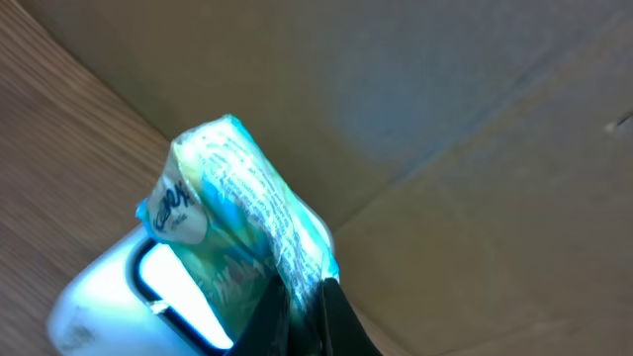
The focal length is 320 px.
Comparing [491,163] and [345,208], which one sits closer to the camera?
[491,163]

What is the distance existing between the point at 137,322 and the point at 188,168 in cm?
10.0

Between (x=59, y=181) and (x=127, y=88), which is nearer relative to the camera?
(x=59, y=181)

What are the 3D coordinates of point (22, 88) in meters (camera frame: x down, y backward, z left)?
(-0.066, -0.238, 0.218)

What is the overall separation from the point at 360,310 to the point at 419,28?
231mm

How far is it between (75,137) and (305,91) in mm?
177

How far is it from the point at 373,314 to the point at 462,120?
0.191 meters

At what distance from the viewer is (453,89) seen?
6.75 inches

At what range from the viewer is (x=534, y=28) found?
144 millimetres

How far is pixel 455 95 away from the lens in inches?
6.78

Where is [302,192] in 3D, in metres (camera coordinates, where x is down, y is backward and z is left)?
(0.012, -0.254, 0.009)

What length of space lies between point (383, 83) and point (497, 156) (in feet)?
0.249

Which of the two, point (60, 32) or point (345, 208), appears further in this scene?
point (60, 32)

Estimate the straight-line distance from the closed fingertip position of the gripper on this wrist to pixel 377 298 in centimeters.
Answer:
20.0

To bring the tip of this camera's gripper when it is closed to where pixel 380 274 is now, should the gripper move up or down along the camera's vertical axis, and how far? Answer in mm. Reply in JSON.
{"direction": "down", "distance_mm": 44}

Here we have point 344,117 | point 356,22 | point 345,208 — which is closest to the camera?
point 356,22

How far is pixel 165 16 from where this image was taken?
236 mm

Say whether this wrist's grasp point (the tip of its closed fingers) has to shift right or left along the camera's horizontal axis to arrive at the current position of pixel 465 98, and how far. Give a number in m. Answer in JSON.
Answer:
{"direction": "right", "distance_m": 0.081}

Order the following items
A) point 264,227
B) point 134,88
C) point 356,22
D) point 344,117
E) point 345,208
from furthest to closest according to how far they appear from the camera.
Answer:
point 134,88, point 345,208, point 344,117, point 356,22, point 264,227

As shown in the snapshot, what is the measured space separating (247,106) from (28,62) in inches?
7.21

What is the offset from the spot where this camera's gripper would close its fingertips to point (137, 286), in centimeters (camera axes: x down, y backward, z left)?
(1.5, -4.9, 7.9)

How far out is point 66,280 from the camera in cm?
18.5

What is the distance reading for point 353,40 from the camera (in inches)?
7.19

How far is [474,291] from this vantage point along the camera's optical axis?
23.0cm

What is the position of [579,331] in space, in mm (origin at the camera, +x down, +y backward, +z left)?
(103, -210, -175)

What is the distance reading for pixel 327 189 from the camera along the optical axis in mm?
243

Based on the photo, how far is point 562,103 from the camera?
6.02 inches
